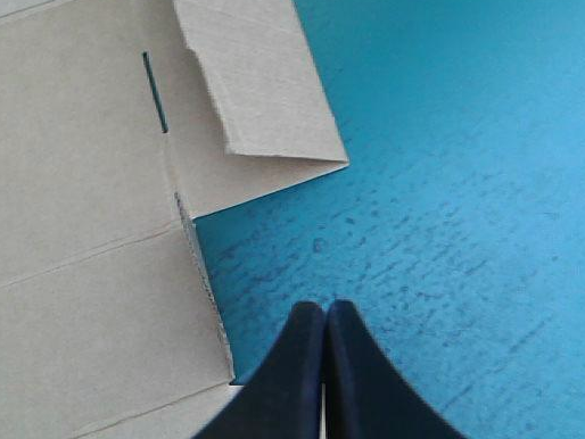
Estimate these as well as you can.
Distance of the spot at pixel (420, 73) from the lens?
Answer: About 35.8 centimeters.
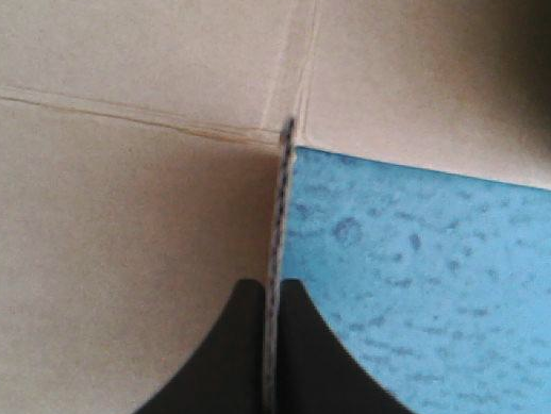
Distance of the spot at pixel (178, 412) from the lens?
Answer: About 7.1 centimeters.
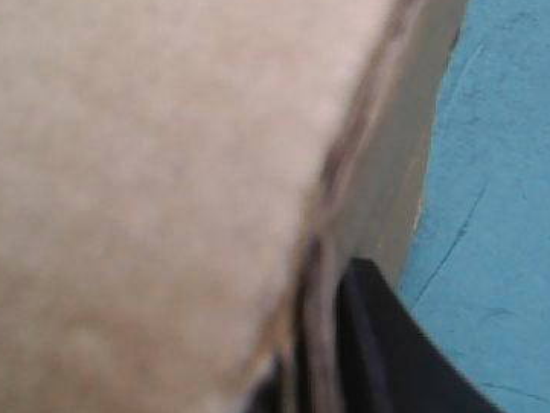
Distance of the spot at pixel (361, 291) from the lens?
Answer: About 10.6 centimeters.
